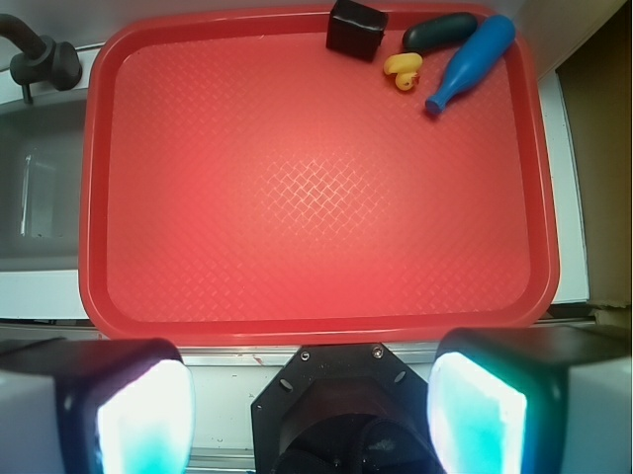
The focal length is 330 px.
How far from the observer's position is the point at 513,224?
0.292 meters

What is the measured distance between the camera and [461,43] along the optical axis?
303mm

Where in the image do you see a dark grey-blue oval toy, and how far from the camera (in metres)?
(440, 30), 0.283 metres

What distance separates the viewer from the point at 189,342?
27.9cm

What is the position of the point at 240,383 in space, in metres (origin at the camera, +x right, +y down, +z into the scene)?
(-0.053, 0.127, 0.287)

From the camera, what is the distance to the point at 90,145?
0.963 feet

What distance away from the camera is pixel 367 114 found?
0.303 meters

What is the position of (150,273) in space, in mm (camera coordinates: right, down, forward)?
(-136, 28, 293)

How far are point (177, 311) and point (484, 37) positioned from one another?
36.9cm

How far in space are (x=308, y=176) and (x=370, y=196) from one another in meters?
0.059

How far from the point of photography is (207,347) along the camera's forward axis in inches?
11.05

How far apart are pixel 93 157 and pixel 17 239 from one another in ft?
0.421

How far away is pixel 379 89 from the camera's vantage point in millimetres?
305

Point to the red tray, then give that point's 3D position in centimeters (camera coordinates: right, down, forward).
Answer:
(100, 148), at (-18.9, -8.8, 29.8)

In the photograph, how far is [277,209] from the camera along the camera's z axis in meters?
0.296

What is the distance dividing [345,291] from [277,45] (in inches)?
9.66

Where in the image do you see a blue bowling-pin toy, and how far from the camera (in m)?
(474, 61), 0.273 m

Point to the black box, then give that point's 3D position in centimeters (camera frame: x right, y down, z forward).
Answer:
(355, 26), at (4.7, -18.7, 27.3)

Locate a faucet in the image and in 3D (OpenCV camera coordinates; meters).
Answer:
(40, 59), at (-0.255, -0.178, 0.288)

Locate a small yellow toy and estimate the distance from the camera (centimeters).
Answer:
(403,69), 28.4 centimeters
